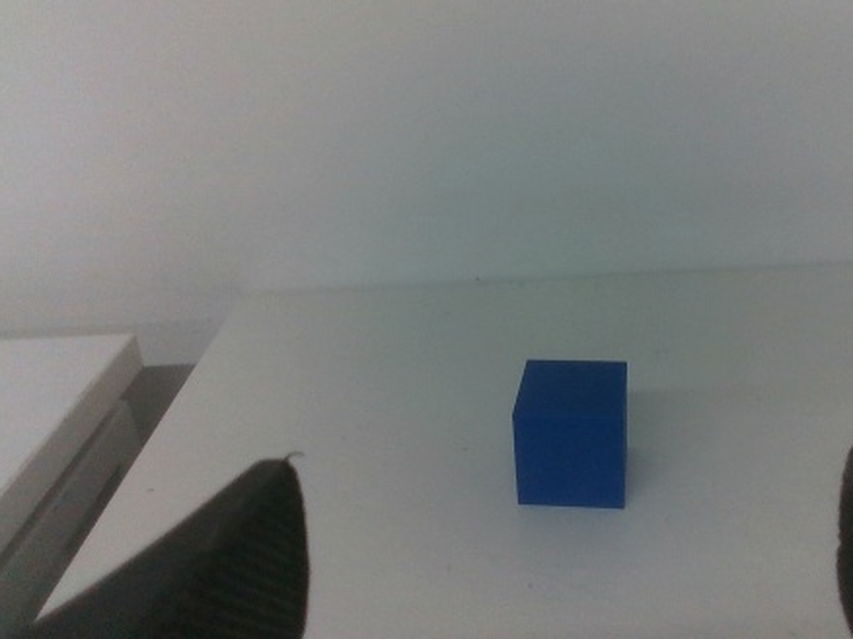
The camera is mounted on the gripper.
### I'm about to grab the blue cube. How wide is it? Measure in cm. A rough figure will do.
5 centimeters.

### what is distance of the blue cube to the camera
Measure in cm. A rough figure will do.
41 centimeters.

